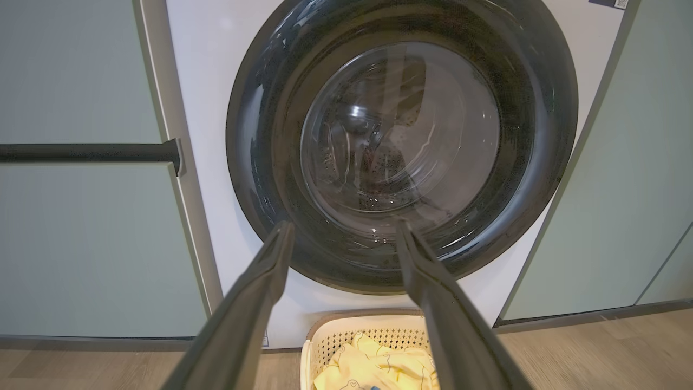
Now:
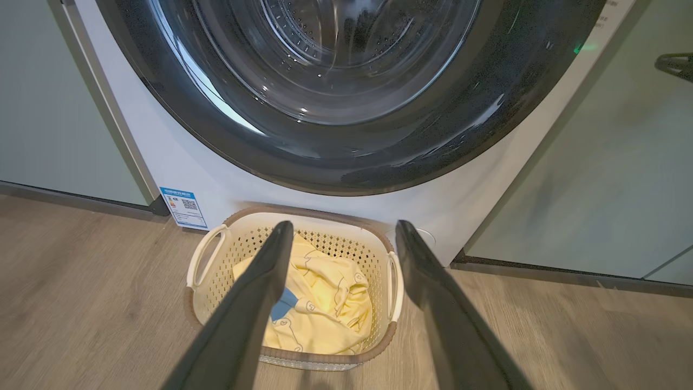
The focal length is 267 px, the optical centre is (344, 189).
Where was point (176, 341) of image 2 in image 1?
out of view
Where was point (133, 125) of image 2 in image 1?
[223, 264]
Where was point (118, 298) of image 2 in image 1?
out of view
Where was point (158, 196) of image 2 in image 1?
hidden
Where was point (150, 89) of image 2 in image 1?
[262, 237]
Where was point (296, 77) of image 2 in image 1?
[366, 208]
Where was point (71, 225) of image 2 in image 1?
[117, 372]
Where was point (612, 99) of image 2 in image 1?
[579, 191]
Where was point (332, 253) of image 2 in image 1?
[396, 346]
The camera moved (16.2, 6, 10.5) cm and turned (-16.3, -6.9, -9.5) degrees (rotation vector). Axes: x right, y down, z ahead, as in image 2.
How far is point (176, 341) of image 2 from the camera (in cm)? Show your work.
Match in image 1: out of view, so can't triangulate
Depth ≈ 44.4 cm
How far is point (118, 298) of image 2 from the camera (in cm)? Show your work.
Match in image 1: out of view, so can't triangulate
Depth ≈ 48.7 cm
